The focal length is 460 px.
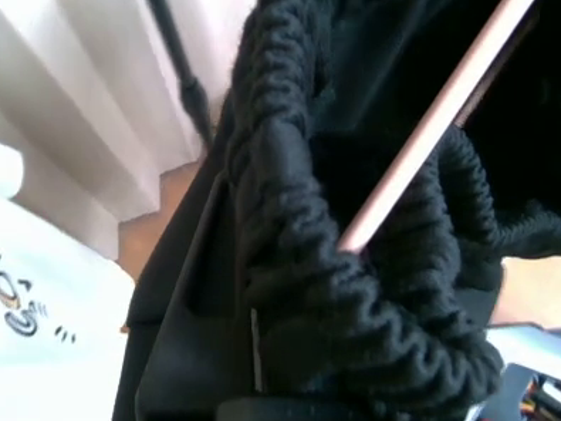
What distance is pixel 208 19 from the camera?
108.7 cm

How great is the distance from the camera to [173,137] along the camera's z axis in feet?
4.294

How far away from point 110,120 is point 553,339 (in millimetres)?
1051

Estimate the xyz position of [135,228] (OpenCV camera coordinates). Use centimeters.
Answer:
(-45.1, 5.5, 140.0)

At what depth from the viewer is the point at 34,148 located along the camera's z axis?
95.5 cm

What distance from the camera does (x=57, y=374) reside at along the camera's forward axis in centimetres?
46.6

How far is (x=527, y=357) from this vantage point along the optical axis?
0.948m

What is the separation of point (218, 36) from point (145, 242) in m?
0.632

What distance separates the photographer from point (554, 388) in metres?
0.934

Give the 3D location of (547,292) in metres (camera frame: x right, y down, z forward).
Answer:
(0.680, 0.208, 1.239)

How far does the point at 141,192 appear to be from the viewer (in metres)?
1.291

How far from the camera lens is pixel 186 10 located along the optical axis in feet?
3.342

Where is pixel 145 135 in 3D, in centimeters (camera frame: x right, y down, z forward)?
(-37.3, -20.6, 124.1)

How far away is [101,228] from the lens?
128.7 centimetres

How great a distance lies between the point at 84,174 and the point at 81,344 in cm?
69.3

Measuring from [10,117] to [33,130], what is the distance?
0.205 ft
